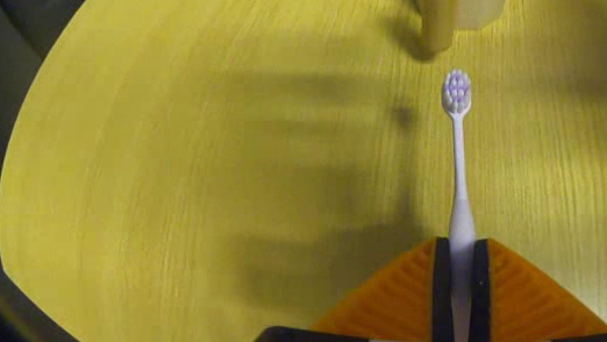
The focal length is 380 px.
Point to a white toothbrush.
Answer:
[458,168]

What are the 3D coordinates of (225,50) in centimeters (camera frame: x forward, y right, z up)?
(28.3, -6.8, 10.1)

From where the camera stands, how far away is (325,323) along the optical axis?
0.10 metres

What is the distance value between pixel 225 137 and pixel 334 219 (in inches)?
3.80

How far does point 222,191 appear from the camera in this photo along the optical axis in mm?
239

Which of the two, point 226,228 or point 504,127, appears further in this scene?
point 226,228

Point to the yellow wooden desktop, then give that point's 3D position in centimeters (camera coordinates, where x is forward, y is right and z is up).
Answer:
(190,144), at (25.8, -8.2, 1.6)

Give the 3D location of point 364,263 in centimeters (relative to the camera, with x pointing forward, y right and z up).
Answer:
(19.9, 2.9, -5.8)

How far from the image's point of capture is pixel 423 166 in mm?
207

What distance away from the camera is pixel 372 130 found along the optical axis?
22.3 centimetres

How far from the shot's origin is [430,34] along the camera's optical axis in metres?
0.21

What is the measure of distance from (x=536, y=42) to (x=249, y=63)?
216mm

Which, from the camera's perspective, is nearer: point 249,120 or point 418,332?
point 418,332

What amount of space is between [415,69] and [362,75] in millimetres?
37

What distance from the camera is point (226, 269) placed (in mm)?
221

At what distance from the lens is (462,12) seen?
8.36 inches

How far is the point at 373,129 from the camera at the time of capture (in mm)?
223

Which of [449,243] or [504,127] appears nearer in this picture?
[449,243]

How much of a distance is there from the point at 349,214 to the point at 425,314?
113 millimetres
